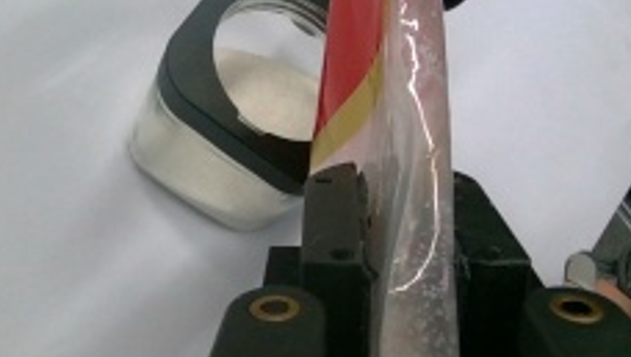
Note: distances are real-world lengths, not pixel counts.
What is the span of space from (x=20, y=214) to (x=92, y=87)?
0.06m

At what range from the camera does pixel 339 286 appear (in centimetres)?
8.1

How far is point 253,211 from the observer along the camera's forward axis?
0.24 meters

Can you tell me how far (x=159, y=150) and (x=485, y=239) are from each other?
176 mm

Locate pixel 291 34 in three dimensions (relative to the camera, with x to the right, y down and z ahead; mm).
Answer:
(-12, -74, 316)

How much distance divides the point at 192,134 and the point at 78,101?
0.08 meters

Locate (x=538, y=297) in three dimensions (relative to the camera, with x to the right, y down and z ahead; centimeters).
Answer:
(2.8, 1.5, 7.5)

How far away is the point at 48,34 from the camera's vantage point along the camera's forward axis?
0.26 meters

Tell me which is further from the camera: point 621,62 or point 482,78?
point 621,62

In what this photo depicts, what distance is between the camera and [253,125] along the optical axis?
20.0cm

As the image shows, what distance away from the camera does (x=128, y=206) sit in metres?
0.26

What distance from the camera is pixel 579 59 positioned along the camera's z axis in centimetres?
40.9

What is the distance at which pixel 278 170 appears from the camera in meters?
0.20

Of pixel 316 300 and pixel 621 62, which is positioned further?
pixel 621 62

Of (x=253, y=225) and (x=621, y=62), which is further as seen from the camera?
(x=621, y=62)

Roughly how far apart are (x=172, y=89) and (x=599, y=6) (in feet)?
1.18

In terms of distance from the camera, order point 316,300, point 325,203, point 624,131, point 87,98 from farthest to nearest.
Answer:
point 624,131 → point 87,98 → point 325,203 → point 316,300

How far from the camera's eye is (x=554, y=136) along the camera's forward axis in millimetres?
380

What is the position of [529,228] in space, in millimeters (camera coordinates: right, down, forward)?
(127, 30, 351)

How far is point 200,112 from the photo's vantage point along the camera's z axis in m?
0.19

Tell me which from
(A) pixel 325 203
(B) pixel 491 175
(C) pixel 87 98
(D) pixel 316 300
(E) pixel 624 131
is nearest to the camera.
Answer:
(D) pixel 316 300

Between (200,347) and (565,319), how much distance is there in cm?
20.6

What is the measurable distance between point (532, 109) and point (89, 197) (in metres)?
0.27
